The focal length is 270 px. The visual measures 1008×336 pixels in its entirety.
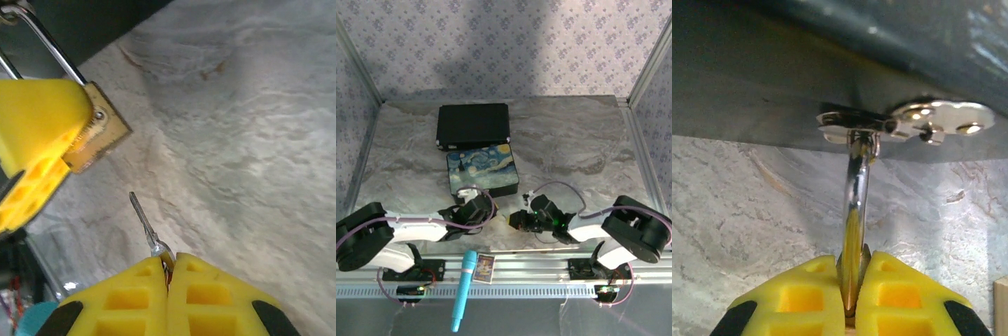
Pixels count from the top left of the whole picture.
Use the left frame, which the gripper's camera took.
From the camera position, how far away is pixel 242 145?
0.299 ft

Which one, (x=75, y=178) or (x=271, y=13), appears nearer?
(x=271, y=13)

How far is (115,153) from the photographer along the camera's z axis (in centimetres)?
15.7

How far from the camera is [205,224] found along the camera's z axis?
10.5 cm

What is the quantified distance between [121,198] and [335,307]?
0.110 metres

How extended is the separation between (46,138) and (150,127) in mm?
52

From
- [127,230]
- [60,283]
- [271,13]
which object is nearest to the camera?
[271,13]

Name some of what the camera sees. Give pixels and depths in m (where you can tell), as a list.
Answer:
- brass padlock (103, 137): 0.107 m
- thin silvery key (144, 220)
- marble tabletop (275, 140): 0.082 m

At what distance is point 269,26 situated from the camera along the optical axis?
0.271 feet

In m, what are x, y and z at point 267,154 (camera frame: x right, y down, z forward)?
(0.030, -0.004, 0.084)

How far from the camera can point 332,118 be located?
7.0 centimetres

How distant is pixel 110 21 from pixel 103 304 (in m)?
0.131

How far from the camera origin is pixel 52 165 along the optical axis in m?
0.107

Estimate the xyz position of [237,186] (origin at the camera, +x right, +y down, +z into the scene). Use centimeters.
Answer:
(2.4, 0.6, 9.3)

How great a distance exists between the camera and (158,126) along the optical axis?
0.412ft

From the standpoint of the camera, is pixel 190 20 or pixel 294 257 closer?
pixel 294 257

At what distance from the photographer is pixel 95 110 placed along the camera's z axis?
0.106 meters

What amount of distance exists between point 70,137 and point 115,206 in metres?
0.067
